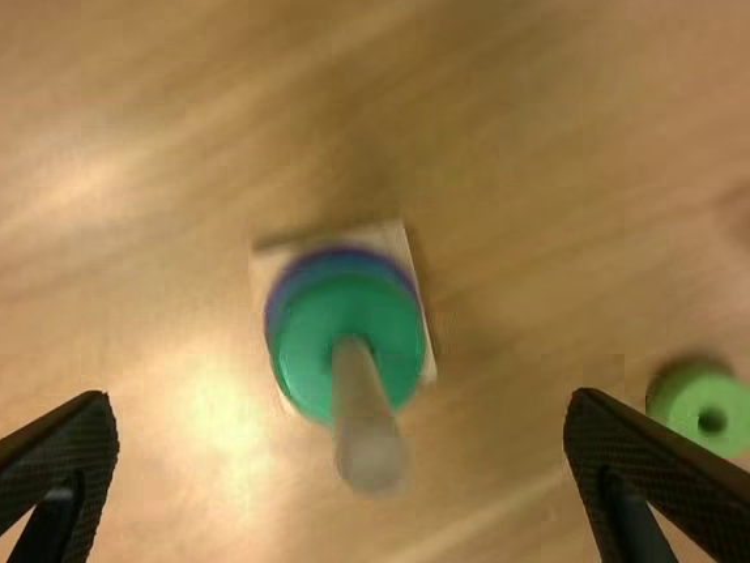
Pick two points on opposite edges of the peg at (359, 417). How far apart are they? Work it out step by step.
Real span: about 1.4 cm
Edges: (331, 428), (389, 406)
Span in pixels = sqrt((389 - 331)^2 + (428 - 406)^2) = 62 px
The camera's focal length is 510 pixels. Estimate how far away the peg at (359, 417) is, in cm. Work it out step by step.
Distance from the camera = focal length * real span / span in pixels = 510 * 1.4 / 62 = 11.5 cm
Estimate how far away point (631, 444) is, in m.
0.069
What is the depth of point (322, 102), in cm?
27.7
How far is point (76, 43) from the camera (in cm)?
27.0
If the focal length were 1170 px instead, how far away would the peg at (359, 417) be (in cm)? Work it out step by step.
Distance from the camera = focal length * real span / span in pixels = 1170 * 1.4 / 62 = 26.4 cm
